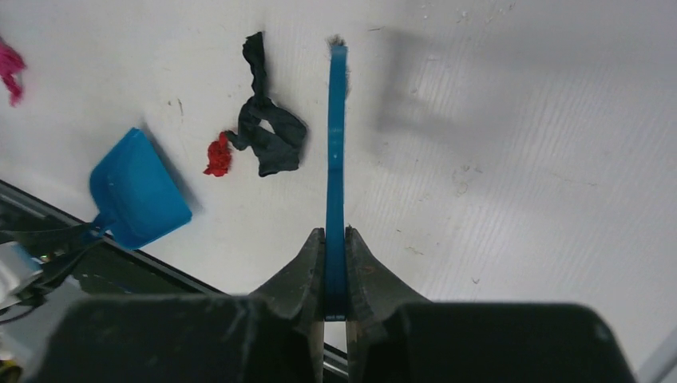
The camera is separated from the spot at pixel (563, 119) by 0.244 m.
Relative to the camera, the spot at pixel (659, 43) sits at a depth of 0.211 m.
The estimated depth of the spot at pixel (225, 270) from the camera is 0.445 m.
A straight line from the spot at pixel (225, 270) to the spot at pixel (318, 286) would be 0.396 m long.
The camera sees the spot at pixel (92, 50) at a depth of 0.406 m.
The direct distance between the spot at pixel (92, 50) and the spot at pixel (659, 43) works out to 0.529 m.
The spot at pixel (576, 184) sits 0.254 m from the camera.
